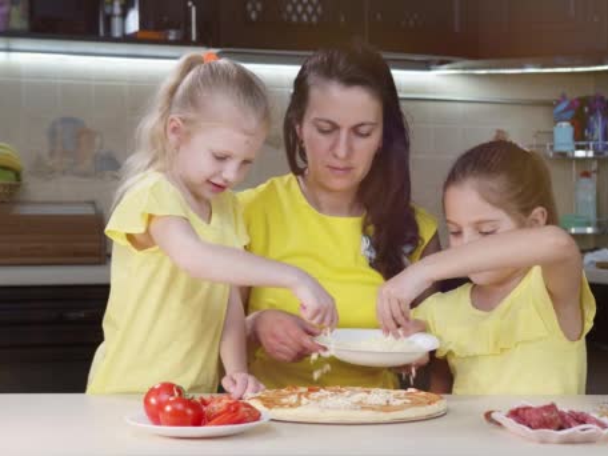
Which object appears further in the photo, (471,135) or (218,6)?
(471,135)

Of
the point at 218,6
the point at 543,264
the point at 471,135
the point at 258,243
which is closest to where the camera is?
the point at 543,264

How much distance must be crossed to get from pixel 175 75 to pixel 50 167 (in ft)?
6.53

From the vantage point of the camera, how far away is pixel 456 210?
231 centimetres

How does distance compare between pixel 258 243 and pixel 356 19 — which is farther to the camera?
pixel 356 19

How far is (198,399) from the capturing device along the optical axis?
5.57 feet

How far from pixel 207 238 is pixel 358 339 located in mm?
334

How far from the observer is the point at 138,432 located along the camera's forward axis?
1.63 metres

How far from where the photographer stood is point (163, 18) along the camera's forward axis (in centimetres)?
403

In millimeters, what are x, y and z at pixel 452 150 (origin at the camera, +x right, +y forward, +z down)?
(580, 4657, -305)

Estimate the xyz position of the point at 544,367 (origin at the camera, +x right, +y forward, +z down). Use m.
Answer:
(0.44, 2.16, 0.25)

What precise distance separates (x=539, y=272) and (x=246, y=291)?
603mm

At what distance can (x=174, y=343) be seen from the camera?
214 centimetres

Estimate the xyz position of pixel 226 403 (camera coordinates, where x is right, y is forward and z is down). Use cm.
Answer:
(-10, 161, 23)

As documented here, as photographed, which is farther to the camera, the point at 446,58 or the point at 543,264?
the point at 446,58

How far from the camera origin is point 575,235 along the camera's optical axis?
15.3ft

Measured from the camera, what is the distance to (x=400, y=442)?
5.11ft

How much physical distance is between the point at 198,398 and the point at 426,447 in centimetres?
40

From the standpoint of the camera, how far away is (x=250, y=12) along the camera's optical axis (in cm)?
402

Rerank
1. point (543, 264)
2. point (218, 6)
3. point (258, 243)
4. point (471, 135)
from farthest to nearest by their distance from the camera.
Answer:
point (471, 135)
point (218, 6)
point (258, 243)
point (543, 264)

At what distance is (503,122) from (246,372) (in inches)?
108

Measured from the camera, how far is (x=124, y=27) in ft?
13.3

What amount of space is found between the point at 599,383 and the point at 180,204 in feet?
6.83
